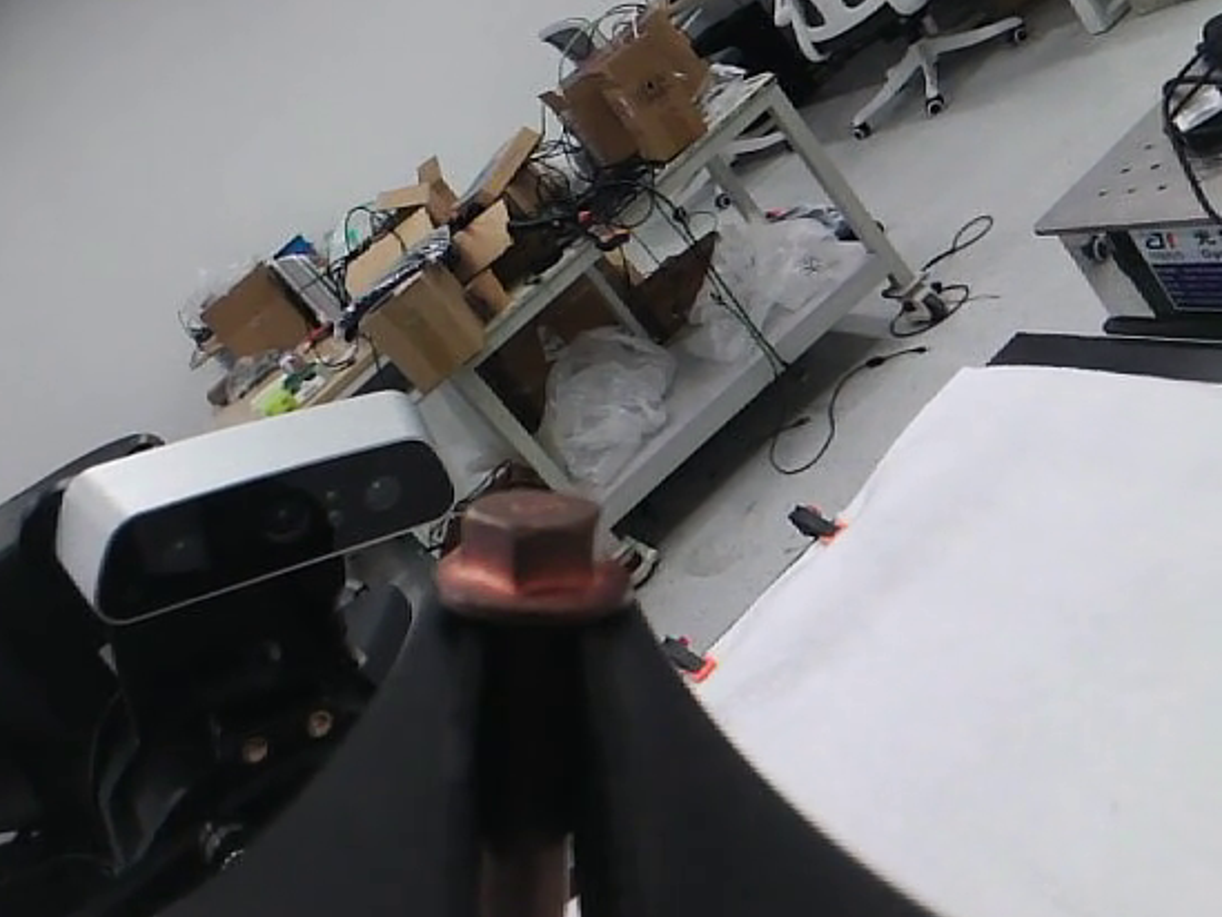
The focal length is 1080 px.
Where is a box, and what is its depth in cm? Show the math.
Pixel: (428, 330)
Edge pixels: (396, 290), (460, 364)
Span in the image = √((460 − 396)² + (364 − 290)²) = 98 px
True span ≈ 20.5 cm
Distance = focal length × true span / span in the image = 1080 × 20.5 / 98 = 225.9 cm
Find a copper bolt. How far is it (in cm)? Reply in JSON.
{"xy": [521, 564], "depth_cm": 10.4}
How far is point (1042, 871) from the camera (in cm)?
42.7
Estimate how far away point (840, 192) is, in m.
2.52
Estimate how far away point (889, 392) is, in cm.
234.6
